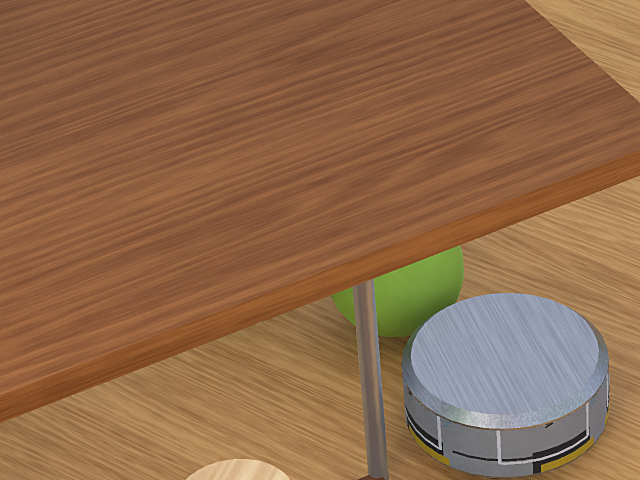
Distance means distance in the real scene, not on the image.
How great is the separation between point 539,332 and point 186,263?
411 millimetres

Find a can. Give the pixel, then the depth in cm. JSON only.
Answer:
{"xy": [506, 385], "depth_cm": 113.7}

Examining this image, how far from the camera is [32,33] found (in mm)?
868

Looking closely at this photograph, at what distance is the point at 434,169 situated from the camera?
2.618 ft

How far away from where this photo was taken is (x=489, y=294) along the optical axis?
118.4 cm

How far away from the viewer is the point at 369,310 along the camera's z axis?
3.557 feet

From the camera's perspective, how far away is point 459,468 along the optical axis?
1.143 metres

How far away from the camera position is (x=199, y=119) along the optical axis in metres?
0.825

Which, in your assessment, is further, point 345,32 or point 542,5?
point 542,5

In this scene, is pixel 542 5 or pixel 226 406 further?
pixel 542 5

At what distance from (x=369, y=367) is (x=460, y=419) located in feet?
0.165

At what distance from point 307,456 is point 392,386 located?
5.5 cm

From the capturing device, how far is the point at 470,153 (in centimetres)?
80.3

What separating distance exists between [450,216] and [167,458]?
41.3cm

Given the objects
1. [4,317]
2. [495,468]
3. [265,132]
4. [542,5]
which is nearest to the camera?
[4,317]

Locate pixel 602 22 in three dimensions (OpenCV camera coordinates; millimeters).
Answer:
(141, -108, 1401)

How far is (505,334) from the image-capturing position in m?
1.162

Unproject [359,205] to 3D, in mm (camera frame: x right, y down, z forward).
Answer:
(11, -10, 787)
